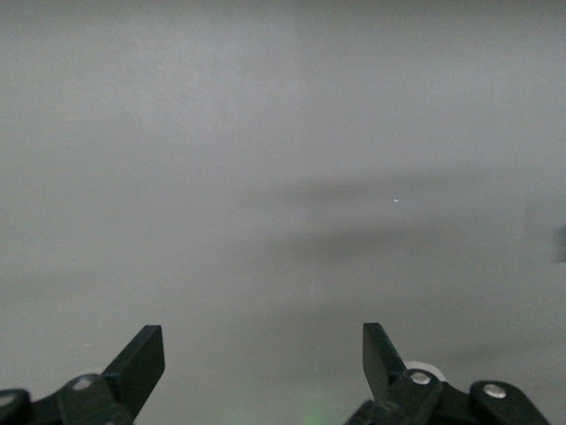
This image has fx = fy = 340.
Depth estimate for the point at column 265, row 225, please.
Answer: About 521 mm from the camera.
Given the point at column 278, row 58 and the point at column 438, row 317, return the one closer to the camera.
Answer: Looks like the point at column 278, row 58.
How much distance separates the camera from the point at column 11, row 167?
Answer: About 475 mm from the camera.
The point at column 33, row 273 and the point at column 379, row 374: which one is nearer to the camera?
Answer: Pretty sure it's the point at column 379, row 374.
